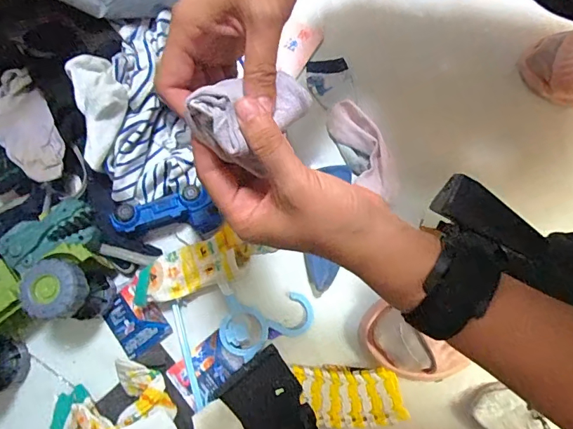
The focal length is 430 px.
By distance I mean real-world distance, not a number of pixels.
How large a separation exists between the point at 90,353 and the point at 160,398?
9.9cm

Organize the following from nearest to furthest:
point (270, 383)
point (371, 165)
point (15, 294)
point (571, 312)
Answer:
point (571, 312) < point (15, 294) < point (270, 383) < point (371, 165)

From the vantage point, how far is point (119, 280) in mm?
516

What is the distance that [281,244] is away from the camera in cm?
27.5

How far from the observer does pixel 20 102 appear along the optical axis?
1.760 feet

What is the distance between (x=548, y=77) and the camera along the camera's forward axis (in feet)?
1.88

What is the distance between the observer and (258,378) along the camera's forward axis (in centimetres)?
48.2

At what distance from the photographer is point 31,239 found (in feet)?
1.48

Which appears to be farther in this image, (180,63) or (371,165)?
(371,165)

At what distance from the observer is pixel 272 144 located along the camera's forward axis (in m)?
0.24

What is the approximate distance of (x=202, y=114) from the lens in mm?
243

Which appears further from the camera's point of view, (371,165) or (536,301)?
(371,165)

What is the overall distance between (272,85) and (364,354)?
1.177 ft

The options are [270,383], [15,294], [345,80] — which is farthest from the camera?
[345,80]

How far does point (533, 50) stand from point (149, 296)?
1.981 ft

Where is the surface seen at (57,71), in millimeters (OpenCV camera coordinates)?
(-307, -191, 569)

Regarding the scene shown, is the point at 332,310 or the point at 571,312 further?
the point at 332,310

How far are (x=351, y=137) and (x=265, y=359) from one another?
28.8 centimetres

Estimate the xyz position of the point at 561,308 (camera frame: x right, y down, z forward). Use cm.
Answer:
(16.3, 5.6, 26.1)

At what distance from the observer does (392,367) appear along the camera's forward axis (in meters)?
0.48

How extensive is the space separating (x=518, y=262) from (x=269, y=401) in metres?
0.32

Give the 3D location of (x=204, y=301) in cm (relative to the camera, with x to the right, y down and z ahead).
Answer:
(-9.9, 10.5, 51.5)

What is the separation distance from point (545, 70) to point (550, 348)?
455 mm
